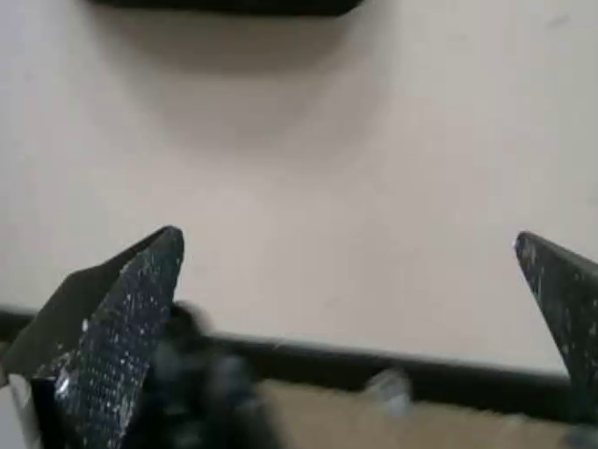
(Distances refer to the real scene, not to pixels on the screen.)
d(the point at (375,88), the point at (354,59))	30 mm.
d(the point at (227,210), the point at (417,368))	293 mm.
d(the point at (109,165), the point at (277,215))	215 mm.
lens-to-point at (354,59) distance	408 mm.
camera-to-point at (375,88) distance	414 mm.
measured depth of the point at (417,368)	563 mm.
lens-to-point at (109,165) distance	536 mm.
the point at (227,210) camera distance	528 mm.
